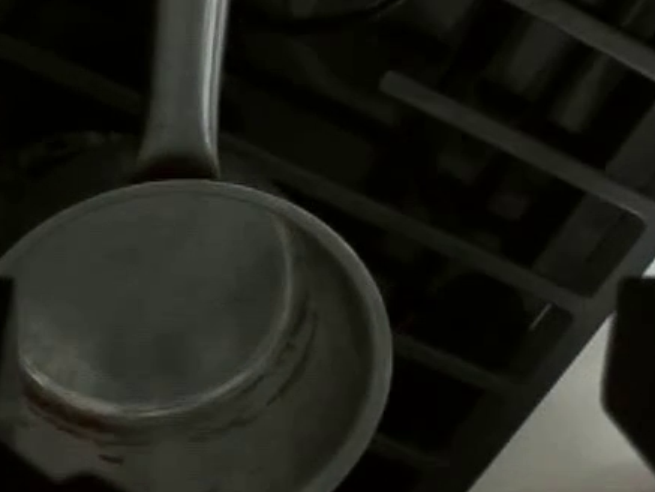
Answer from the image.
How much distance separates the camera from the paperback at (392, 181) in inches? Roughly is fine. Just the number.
not in the image

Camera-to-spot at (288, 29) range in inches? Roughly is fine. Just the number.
17

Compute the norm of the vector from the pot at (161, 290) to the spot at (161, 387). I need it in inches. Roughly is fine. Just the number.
2

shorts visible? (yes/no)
no

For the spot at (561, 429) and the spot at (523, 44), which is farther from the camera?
spot at (561, 429)

